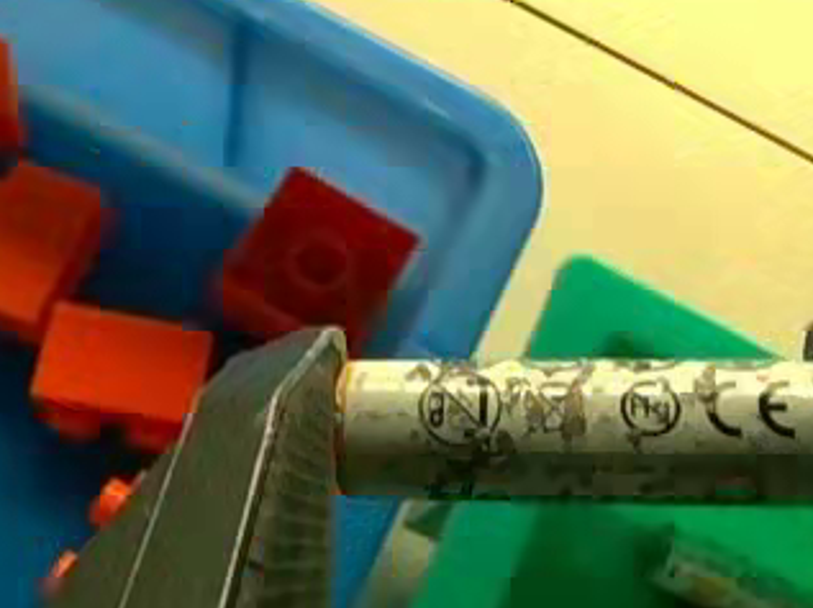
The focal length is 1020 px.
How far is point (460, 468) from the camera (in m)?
0.095
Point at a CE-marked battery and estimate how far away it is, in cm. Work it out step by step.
Pixel: (588, 429)
Opposite edges: (591, 360), (591, 496)
Size in pixels = 496 − 360 = 136 px
Actual size ≈ 1.3 cm
Distance from the camera = focal length × actual size ÷ size in pixels = 1020 × 1.3 ÷ 136 = 9.8 cm
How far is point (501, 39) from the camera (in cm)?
27.5
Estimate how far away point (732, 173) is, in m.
0.279
